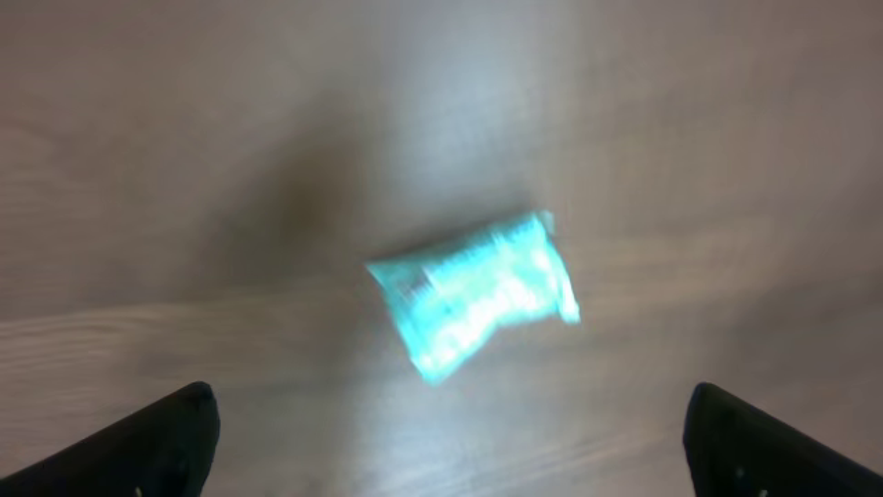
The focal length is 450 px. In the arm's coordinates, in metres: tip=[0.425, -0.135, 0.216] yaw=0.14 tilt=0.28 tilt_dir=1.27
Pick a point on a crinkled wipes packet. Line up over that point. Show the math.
Crinkled wipes packet: at (479, 283)
Spot straight below the gripper: (403, 234)
Error right in the picture ≈ 0.048 m
Error up in the picture ≈ -0.029 m
Picture right, in the arm's axes = (cos(yaw), sin(yaw)) = (cos(0.14), sin(0.14)) = (0.990, 0.140)
Picture up, in the arm's axes = (-sin(yaw), cos(yaw)) = (-0.140, 0.990)
Move = error right · picture right + error up · picture up = 0.048 · (0.990, 0.140) + (-0.029) · (-0.140, 0.990) = (0.052, -0.022) m
New position = tip + move = (0.425, -0.135) + (0.052, -0.022) = (0.477, -0.157) m
Length of the move = √(0.052² + (-0.022)²) = 0.056 m
Already lined up (within 0.02 m)? 0.056 ≥ 0.02, so no
